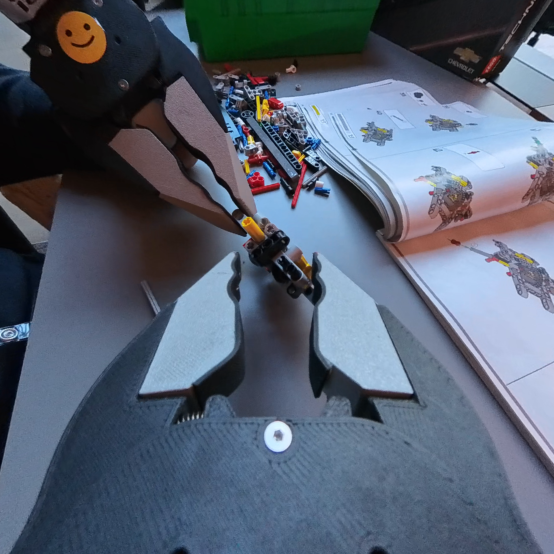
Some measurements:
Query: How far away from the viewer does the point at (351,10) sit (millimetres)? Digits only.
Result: 347
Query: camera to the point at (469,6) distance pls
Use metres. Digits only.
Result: 0.322
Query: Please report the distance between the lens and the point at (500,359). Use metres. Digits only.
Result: 0.157
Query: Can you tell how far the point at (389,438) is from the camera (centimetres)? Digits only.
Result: 5.0
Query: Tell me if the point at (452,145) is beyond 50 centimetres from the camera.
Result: No.
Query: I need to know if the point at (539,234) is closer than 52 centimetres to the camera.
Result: Yes.
